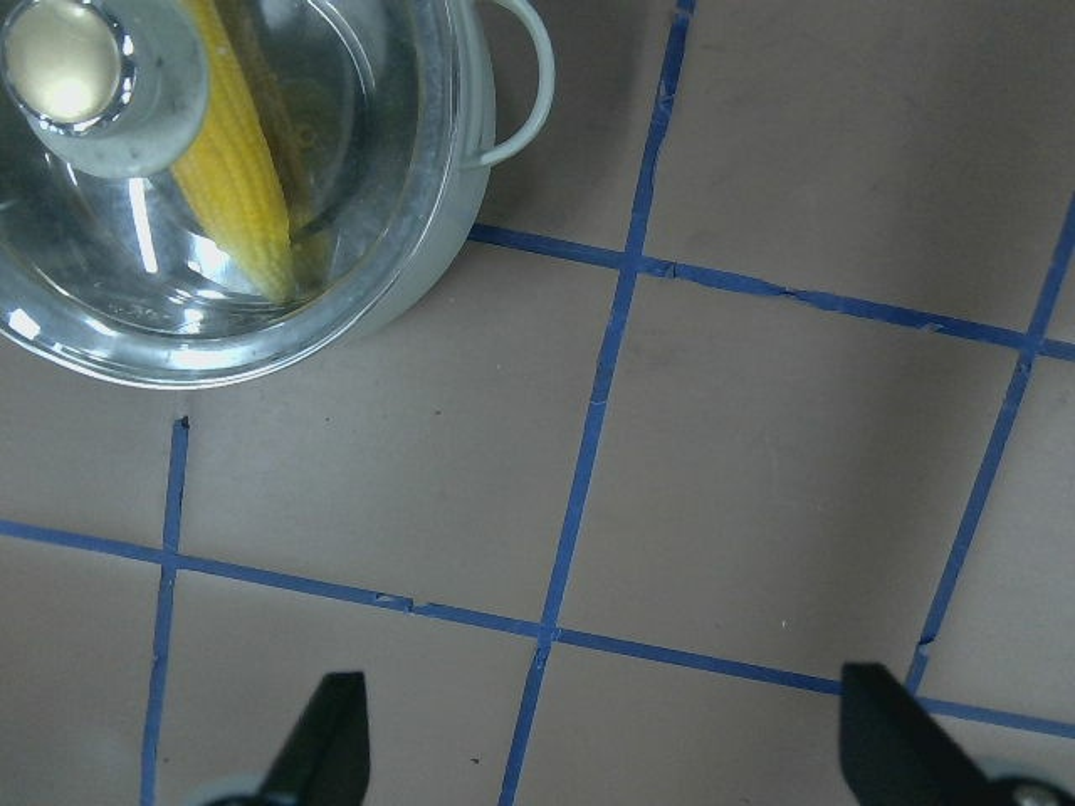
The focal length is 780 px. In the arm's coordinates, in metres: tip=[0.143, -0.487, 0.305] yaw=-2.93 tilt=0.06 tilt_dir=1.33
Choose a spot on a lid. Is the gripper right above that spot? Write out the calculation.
Lid: pixel (225, 168)
Spot straight below the gripper: (576, 413)
Offset right in the picture ≈ -0.143 m
Offset up in the picture ≈ 0.129 m
Picture right, in the arm's axes = (cos(yaw), sin(yaw)) = (cos(-2.93), sin(-2.93)) = (-0.978, -0.210)
Picture up, in the arm's axes = (-sin(yaw), cos(yaw)) = (0.210, -0.978)
Move = offset right × picture right + offset up × picture up = -0.143 × (-0.978, -0.210) + 0.129 × (0.210, -0.978) = (0.167, -0.096) m
Goal = tip + move = (0.143, -0.487) + (0.167, -0.096) = (0.310, -0.583) m
Length of the move = √(0.167² + (-0.096)²) = 0.193 m
Lined up (within 0.02 m)? 0.193 ≥ 0.02, so no
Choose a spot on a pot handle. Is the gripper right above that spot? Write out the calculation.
Pot handle: pixel (501, 151)
Spot straight below the gripper: (576, 413)
Offset right in the picture ≈ -0.031 m
Offset up in the picture ≈ 0.135 m
Picture right, in the arm's axes = (cos(yaw), sin(yaw)) = (cos(-2.93), sin(-2.93)) = (-0.978, -0.210)
Picture up, in the arm's axes = (-sin(yaw), cos(yaw)) = (0.210, -0.978)
Move = offset right × picture right + offset up × picture up = -0.031 × (-0.978, -0.210) + 0.135 × (0.210, -0.978) = (0.059, -0.126) m
Goal = tip + move = (0.143, -0.487) + (0.059, -0.126) = (0.202, -0.613) m
Length of the move = √(0.059² + (-0.126)²) = 0.139 m
Lined up (within 0.02 m)? 0.139 ≥ 0.02, so no
